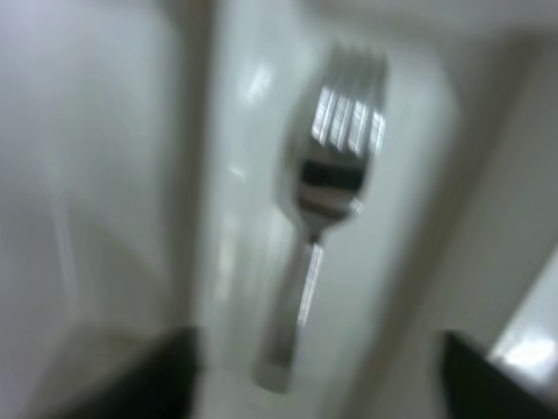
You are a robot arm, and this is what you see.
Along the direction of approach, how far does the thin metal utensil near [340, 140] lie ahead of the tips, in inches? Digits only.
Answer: 2.8
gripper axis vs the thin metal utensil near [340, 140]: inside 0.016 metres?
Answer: No.
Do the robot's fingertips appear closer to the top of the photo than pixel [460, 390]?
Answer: Yes.
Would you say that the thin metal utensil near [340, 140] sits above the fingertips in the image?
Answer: Yes.
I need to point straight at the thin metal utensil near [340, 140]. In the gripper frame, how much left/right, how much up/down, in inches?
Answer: right by 0.4, up by 1.4
